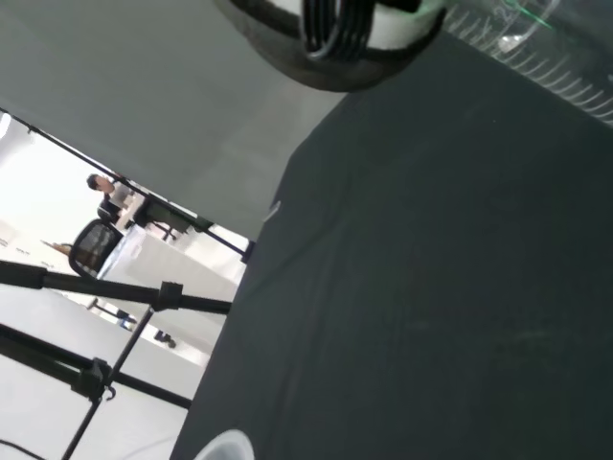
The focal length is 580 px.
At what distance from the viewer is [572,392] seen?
0.255 metres

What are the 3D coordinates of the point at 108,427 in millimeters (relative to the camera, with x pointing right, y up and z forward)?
(-731, -720, 2157)

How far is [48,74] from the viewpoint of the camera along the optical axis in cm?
188.1

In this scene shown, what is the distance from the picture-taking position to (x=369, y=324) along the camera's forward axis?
43.7 cm

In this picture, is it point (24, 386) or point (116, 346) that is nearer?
point (24, 386)

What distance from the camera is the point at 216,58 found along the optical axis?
164.3 centimetres

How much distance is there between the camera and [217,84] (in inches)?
68.47

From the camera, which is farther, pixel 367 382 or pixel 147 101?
pixel 147 101

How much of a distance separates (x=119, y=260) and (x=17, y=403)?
0.880 m

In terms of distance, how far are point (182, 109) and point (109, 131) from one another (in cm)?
36.8

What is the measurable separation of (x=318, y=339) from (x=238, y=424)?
0.399ft

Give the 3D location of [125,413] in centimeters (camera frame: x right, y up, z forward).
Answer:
(-68.8, -68.8, 222.0)

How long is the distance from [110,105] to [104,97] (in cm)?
3.8

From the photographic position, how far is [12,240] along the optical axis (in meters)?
7.842

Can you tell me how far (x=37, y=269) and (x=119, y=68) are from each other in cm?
116.1

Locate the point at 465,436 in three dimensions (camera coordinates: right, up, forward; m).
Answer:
(0.078, -0.102, 0.294)

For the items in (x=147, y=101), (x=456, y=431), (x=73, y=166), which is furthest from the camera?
(x=73, y=166)

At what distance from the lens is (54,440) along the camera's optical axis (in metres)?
1.918

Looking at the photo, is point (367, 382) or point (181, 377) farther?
point (181, 377)

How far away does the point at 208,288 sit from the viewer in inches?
110.69

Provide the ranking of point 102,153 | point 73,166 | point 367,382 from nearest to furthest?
point 367,382 < point 102,153 < point 73,166

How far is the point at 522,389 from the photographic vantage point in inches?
10.99

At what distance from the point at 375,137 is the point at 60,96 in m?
1.625
